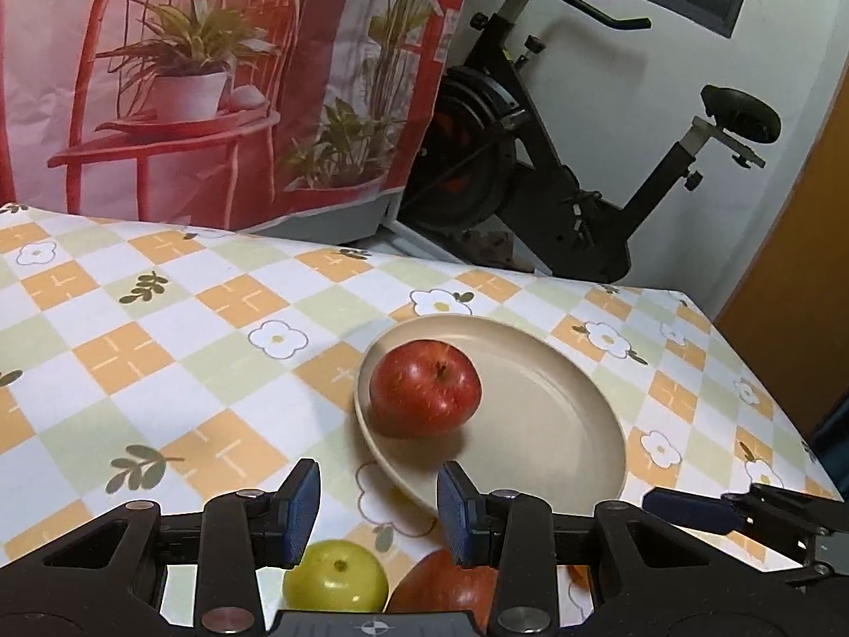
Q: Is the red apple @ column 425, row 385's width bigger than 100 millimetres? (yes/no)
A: no
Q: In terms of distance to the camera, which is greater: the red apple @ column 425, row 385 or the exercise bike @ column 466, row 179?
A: exercise bike
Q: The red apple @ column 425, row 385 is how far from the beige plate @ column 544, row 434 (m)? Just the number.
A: 0.123
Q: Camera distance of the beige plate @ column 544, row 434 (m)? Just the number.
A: 0.351
